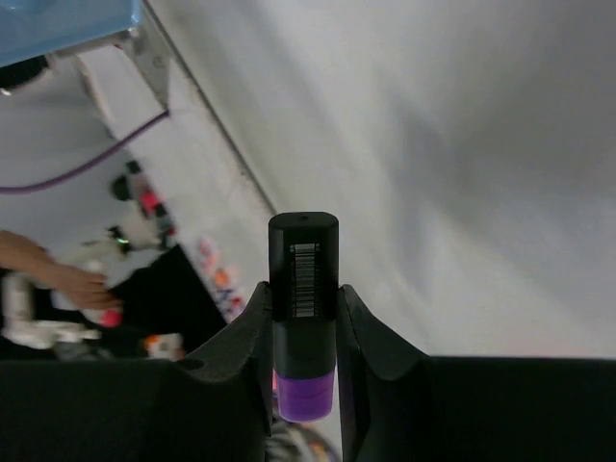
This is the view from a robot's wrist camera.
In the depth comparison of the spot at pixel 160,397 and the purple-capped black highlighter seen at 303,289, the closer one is the spot at pixel 160,397.
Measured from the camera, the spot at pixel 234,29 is 9.6 in away.
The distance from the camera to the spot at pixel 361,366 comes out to 3.0 in.
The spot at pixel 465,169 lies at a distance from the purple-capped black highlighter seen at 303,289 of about 3.3 in.
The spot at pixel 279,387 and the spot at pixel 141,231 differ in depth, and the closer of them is the spot at pixel 279,387.
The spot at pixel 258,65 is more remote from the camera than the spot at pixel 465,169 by 3.5 in.
